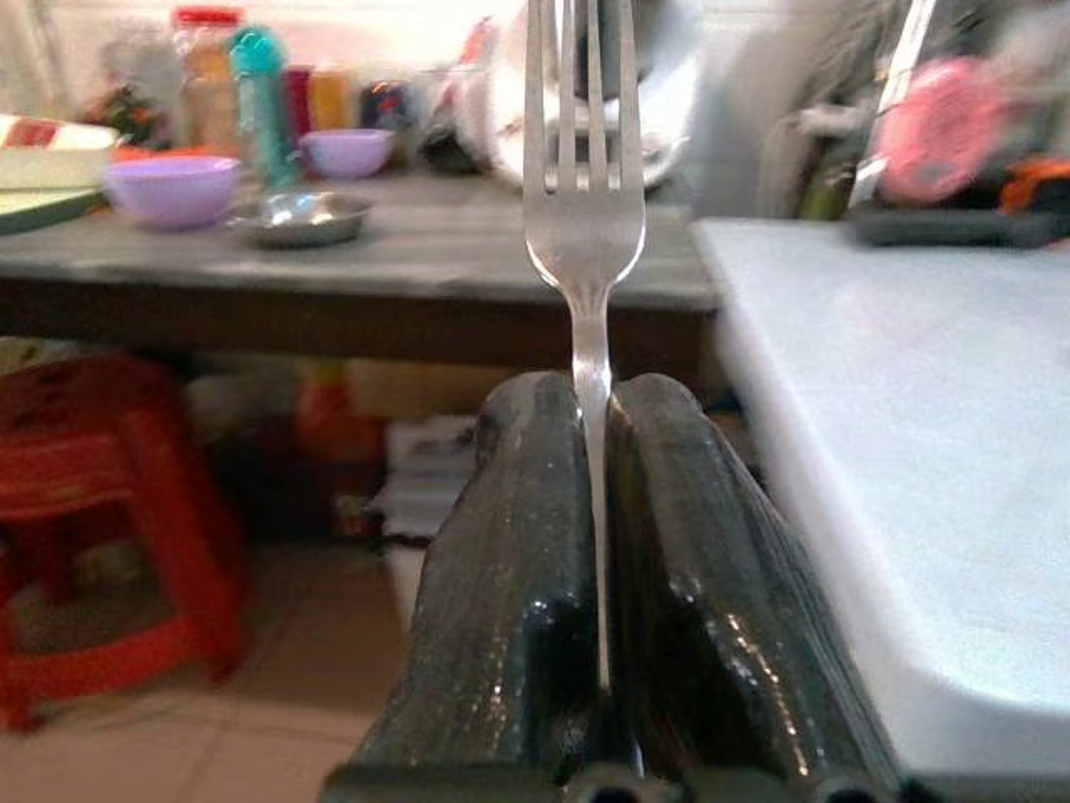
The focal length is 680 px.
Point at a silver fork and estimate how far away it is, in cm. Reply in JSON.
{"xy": [585, 226], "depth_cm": 11.9}
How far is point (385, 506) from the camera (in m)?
1.033
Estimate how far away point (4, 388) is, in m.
0.954
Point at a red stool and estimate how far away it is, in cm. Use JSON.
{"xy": [94, 434], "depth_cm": 87.9}
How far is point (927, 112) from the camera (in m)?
0.754
